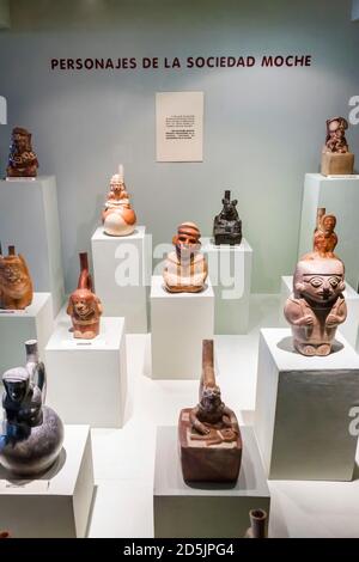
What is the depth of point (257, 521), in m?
1.64
